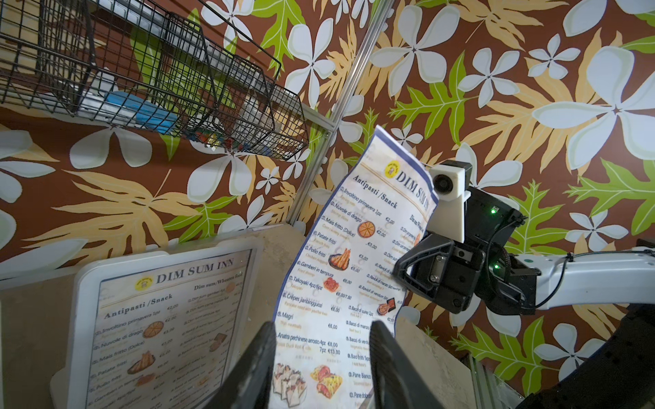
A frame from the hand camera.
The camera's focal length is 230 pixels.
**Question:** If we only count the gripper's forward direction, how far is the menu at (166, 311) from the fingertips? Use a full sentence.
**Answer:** Depth-wise, along the approach, the menu at (166, 311) lies in front of the fingers by 8.7cm.

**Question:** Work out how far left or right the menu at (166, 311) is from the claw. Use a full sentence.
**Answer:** The left/right gap between the gripper fingers and the menu at (166, 311) measures 15.0cm to the left.

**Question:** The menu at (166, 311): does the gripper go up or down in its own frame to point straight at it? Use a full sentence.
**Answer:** For pointing at the menu at (166, 311), the required vertical shift in the gripper's own frame is down.

